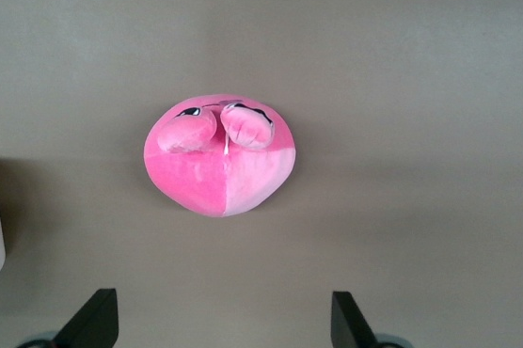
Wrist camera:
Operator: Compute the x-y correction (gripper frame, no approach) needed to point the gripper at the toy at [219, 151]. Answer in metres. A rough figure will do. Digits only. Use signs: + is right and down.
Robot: [-0.02, -0.05]
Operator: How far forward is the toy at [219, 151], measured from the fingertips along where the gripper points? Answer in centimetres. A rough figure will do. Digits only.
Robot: 23
